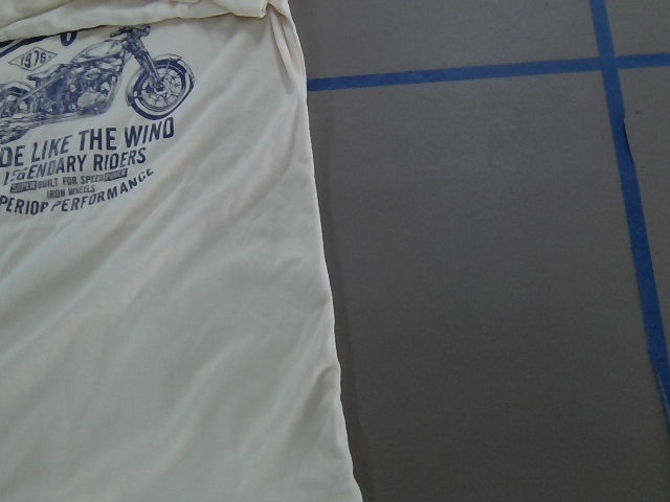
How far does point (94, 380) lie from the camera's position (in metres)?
0.292

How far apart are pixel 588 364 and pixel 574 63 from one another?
0.647 feet

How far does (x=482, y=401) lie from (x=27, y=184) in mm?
340

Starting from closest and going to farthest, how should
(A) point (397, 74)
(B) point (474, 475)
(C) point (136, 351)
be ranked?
1. (B) point (474, 475)
2. (C) point (136, 351)
3. (A) point (397, 74)

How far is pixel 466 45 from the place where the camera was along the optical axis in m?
0.338

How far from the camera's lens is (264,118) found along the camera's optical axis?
34.0 centimetres

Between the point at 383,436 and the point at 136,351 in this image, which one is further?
the point at 136,351

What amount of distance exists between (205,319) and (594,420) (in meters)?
0.228

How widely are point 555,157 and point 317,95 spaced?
164 millimetres

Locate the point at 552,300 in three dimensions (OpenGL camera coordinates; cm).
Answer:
(12.5, -3.0, -28.1)

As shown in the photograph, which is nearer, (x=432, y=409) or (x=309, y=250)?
(x=432, y=409)

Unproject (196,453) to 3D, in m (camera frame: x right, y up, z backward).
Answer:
(-0.080, -0.117, -0.277)

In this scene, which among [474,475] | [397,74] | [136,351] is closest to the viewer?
[474,475]

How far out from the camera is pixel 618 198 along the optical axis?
0.961ft

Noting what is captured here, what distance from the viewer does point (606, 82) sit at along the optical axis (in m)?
0.316

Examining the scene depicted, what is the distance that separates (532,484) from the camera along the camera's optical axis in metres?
0.255

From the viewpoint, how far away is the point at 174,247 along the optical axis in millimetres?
314

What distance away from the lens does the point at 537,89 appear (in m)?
0.321

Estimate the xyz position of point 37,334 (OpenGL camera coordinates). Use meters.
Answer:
(-0.187, -0.053, -0.303)

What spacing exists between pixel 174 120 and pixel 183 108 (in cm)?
1.2

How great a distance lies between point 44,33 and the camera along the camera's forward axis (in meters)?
0.390

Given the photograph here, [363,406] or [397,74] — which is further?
[397,74]

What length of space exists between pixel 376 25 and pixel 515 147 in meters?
0.137
